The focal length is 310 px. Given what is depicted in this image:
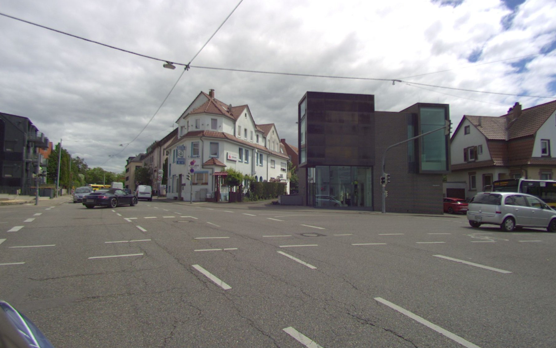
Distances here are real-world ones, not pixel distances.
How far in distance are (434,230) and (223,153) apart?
2814 centimetres

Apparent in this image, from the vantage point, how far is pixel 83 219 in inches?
505

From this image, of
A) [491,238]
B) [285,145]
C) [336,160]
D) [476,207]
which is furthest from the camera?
[285,145]

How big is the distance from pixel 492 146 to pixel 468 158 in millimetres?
3304

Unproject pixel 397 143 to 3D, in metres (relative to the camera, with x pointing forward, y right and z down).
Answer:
(27.82, 10.69, -2.62)

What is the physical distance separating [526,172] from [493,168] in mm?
2567

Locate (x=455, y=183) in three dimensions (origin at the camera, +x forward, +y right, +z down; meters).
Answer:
(34.38, 19.44, 0.95)

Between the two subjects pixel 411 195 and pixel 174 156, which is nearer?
pixel 411 195

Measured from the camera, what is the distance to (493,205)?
12372 millimetres

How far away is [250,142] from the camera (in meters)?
43.6

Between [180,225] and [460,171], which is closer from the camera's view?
[180,225]

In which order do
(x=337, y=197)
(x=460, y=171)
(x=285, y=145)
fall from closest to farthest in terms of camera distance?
(x=460, y=171) < (x=337, y=197) < (x=285, y=145)

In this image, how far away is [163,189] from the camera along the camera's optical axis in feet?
189

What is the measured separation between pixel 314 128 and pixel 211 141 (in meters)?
14.6

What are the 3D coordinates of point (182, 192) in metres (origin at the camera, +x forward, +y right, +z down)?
(37.51, -11.75, 2.18)

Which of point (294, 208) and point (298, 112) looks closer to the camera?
point (294, 208)

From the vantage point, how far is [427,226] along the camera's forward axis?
1334 cm

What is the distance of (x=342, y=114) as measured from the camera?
26.8 metres

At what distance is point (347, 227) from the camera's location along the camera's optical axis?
38.7 ft

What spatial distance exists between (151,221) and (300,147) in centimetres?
1931

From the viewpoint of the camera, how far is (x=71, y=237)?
26.0 feet

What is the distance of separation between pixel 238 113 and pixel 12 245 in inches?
1396

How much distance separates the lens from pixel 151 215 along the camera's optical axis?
49.4ft
